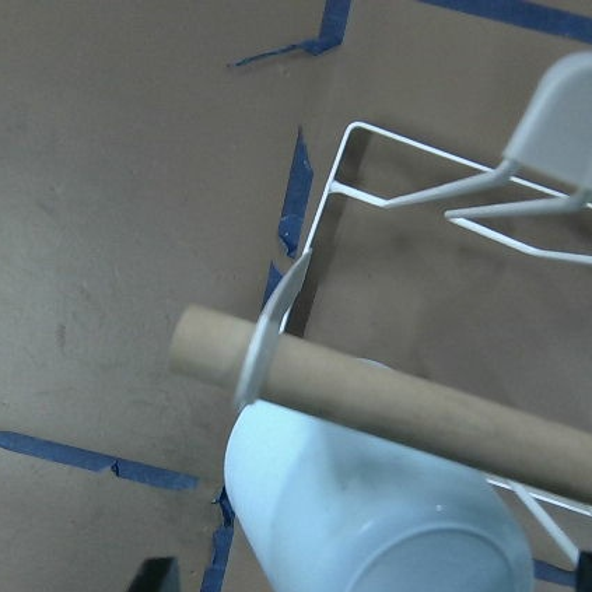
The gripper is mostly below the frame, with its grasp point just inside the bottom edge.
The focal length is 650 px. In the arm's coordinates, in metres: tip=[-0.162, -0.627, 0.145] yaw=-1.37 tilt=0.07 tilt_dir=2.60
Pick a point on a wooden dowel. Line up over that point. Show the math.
Wooden dowel: pixel (505, 434)
Spot straight below the gripper: (375, 575)
Error right in the image ~ 0.023 m
Error up in the image ~ 0.045 m
Image right, in the arm's axes = (cos(yaw), sin(yaw)) = (cos(-1.37), sin(-1.37)) = (0.199, -0.980)
Image up, in the arm's axes = (-sin(yaw), cos(yaw)) = (0.980, 0.199)
Move = error right * image right + error up * image up = 0.023 * (0.199, -0.980) + 0.045 * (0.980, 0.199) = (0.049, -0.014) m
New position = tip + move = (-0.162, -0.627) + (0.049, -0.014) = (-0.113, -0.641) m
Distance to move = sqrt(0.049**2 + (-0.014)**2) = 0.051 m
Lined up to begin with (within 0.02 m)? 0.051 >= 0.02, so no
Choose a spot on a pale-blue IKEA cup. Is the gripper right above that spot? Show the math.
Pale-blue IKEA cup: pixel (351, 539)
Spot straight below the gripper: (375, 575)
Error right in the image ~ -0.006 m
Error up in the image ~ 0.016 m
Image right, in the arm's axes = (cos(yaw), sin(yaw)) = (cos(-1.37), sin(-1.37)) = (0.199, -0.980)
Image up, in the arm's axes = (-sin(yaw), cos(yaw)) = (0.980, 0.199)
Move = error right * image right + error up * image up = -0.006 * (0.199, -0.980) + 0.016 * (0.980, 0.199) = (0.014, 0.009) m
New position = tip + move = (-0.162, -0.627) + (0.014, 0.009) = (-0.148, -0.618) m
Distance to move = sqrt(0.014**2 + 0.009**2) = 0.017 m
Lined up (within 0.02 m)? 0.017 < 0.02, so yes
